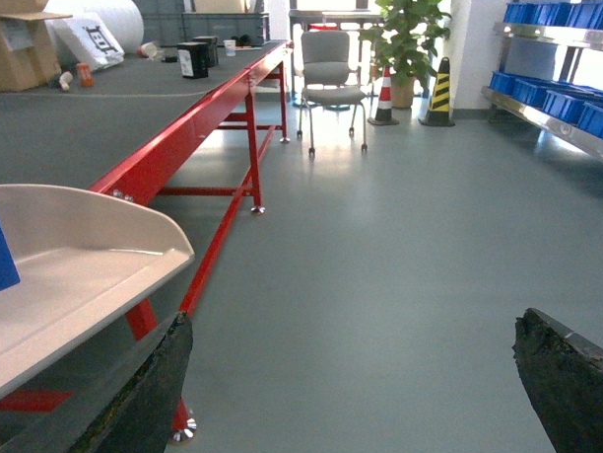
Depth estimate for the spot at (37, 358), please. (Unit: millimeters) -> 213 mm
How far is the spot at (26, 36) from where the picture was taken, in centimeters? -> 150.0 cm
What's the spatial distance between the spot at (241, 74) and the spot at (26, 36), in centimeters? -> 80.8 cm
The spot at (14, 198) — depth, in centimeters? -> 30.7 cm
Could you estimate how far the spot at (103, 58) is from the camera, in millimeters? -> 1916 mm
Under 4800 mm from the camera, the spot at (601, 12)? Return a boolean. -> true
